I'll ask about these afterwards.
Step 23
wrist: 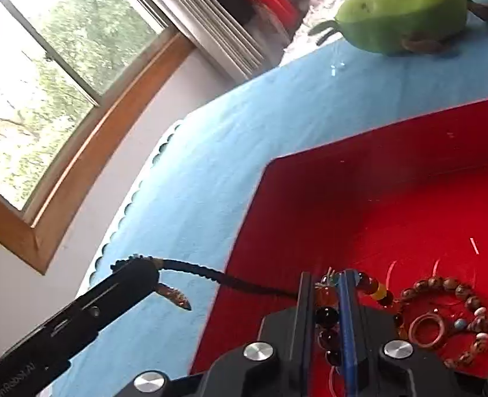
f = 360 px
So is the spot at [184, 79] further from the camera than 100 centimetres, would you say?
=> Yes
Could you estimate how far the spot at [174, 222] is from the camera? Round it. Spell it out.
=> Fifty-eight centimetres
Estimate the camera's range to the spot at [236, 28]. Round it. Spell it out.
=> One hundred ninety-eight centimetres
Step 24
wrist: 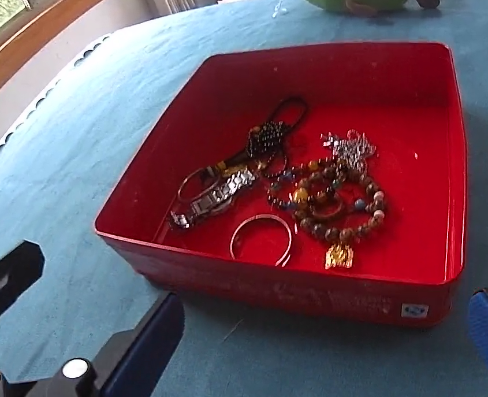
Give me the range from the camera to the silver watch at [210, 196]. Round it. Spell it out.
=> Thirty-one centimetres
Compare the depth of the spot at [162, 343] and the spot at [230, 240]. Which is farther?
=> The spot at [230, 240]
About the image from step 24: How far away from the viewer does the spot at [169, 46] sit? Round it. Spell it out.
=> Sixty centimetres
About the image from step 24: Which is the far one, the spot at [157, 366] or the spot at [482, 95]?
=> The spot at [482, 95]
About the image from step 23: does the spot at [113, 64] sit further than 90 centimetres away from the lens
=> Yes
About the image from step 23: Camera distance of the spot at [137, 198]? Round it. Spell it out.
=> Seventy-nine centimetres
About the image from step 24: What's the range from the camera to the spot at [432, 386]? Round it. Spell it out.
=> Sixteen centimetres
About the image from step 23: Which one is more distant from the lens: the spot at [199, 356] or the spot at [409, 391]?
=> The spot at [199, 356]
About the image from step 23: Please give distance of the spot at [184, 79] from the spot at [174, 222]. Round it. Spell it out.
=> One hundred fifty centimetres
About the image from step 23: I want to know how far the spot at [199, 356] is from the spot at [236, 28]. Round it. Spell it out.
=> Two hundred seven centimetres
